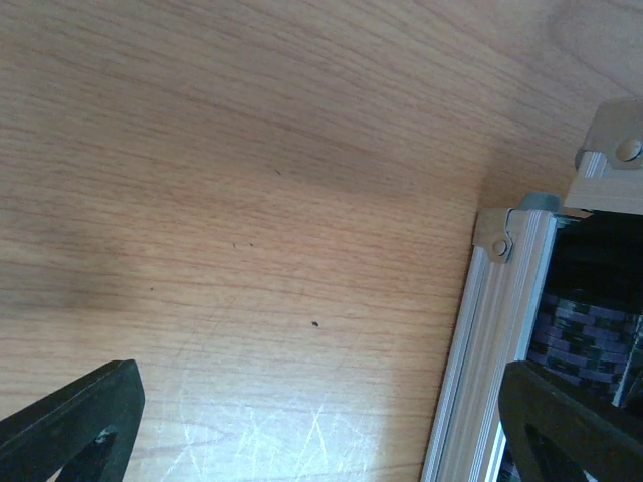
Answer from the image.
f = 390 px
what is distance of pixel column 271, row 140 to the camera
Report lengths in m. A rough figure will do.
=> 0.12 m.
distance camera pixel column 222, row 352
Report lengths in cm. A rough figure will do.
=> Pixel column 222, row 352 sits about 13 cm away.
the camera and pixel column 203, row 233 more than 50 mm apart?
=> Yes
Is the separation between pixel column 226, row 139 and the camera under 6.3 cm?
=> No
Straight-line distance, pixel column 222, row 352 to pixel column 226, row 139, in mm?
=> It's about 67 mm.
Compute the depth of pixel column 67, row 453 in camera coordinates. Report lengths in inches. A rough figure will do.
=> 3 in.
